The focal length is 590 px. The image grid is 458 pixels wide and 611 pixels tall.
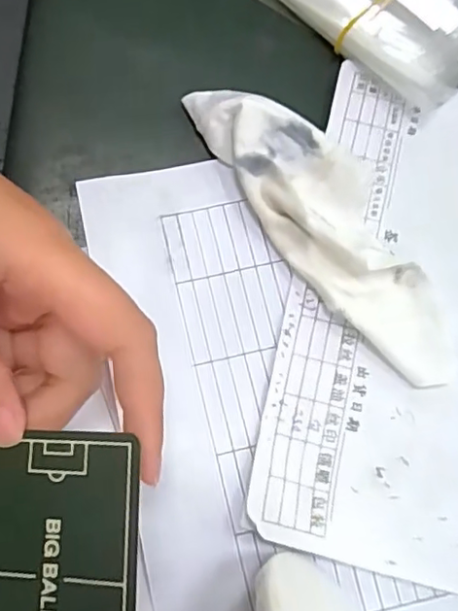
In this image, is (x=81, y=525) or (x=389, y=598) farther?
(x=389, y=598)

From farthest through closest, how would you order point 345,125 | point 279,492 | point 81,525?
point 345,125
point 279,492
point 81,525

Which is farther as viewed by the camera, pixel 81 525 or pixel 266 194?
pixel 266 194

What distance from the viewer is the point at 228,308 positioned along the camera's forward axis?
25.3 centimetres

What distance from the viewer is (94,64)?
1.048 ft

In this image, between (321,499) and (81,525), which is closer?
(81,525)

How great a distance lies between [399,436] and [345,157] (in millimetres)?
118

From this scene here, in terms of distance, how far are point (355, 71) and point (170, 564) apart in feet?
0.741

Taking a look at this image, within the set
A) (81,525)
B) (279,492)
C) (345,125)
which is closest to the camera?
(81,525)

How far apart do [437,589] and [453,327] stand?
0.334 ft

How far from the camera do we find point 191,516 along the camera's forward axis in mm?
238

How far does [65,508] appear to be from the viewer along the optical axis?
0.594ft

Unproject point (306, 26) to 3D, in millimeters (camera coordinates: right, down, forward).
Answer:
(36, -132, 273)

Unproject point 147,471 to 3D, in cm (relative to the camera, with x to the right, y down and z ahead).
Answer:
(-2.6, 5.2, 18.6)

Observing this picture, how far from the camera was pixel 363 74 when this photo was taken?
0.272 meters

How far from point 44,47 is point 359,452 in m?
0.259

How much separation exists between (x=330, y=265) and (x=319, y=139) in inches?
2.19

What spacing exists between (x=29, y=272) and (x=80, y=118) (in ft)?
0.713

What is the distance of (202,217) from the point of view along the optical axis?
0.842ft

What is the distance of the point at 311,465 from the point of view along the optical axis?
0.245 m

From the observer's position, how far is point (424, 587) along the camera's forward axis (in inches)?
9.73

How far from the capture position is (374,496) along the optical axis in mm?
247

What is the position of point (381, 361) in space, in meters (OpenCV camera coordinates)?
(0.062, 0.022, 0.257)
